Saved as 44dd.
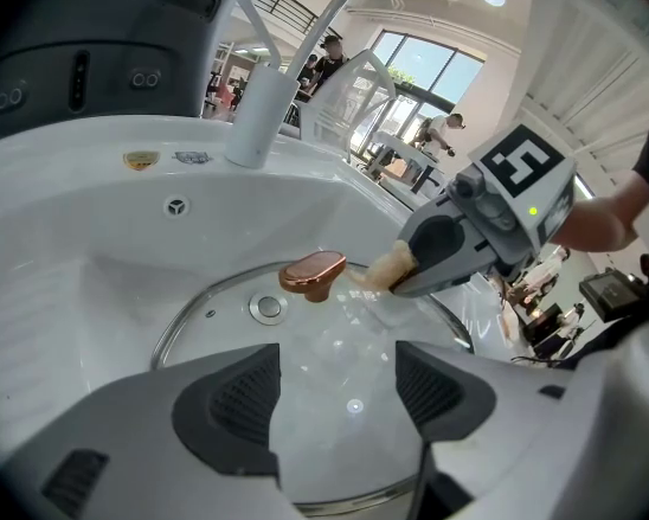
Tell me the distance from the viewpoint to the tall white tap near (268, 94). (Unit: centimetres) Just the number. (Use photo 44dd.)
13.7
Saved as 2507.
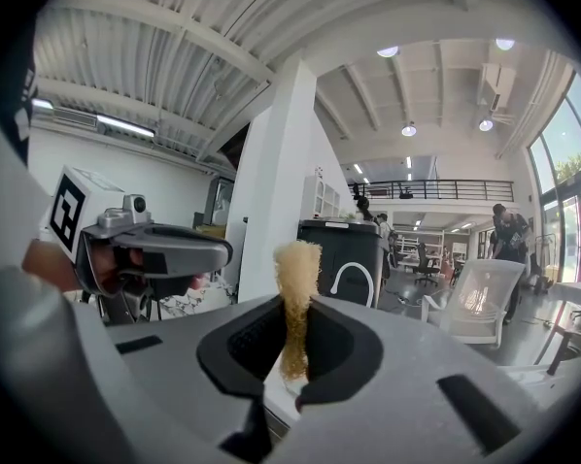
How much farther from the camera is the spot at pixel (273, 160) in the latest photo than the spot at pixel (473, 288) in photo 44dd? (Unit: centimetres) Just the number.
53.0
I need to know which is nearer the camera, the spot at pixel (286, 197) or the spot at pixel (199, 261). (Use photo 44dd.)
spot at pixel (199, 261)
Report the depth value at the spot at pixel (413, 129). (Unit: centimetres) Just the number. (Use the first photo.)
357.6
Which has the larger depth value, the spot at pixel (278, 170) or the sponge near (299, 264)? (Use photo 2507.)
spot at pixel (278, 170)
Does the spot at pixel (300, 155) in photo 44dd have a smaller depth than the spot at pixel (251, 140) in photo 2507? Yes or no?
yes
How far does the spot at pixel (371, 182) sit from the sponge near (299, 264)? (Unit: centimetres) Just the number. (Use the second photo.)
726.1
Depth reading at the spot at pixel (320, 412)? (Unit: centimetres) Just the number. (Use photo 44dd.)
19.4
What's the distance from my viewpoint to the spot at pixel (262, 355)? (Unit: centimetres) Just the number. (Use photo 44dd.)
7.7
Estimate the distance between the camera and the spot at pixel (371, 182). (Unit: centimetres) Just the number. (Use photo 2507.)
589.8
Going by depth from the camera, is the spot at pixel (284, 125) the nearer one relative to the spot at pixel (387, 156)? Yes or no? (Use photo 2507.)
yes
